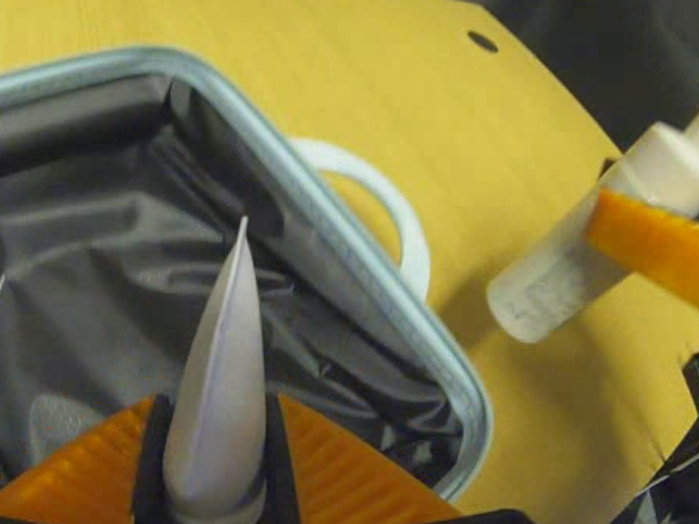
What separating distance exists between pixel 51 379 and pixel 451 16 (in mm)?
720

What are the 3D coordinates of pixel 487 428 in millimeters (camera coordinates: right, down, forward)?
(65, 85, 207)

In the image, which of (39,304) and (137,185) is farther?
(137,185)

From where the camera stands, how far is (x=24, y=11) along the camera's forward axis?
1.038 ft

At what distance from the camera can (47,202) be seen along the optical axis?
0.232 m

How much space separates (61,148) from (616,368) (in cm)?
46.4

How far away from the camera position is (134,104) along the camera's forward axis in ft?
0.843

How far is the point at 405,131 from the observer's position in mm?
424

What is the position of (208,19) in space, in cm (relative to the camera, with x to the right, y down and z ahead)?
(-12.5, -26.2, 40.5)

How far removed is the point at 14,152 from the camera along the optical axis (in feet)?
0.702

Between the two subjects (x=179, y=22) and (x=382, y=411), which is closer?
(x=382, y=411)

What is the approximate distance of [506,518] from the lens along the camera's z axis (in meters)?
0.079

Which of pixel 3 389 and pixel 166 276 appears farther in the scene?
pixel 166 276

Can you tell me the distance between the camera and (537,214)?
440 millimetres

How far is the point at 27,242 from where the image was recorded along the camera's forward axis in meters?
0.218

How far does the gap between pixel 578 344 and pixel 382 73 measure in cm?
34.0

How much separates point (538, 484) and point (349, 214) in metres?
0.247

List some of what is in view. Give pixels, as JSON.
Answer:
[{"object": "tube", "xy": [220, 397]}]
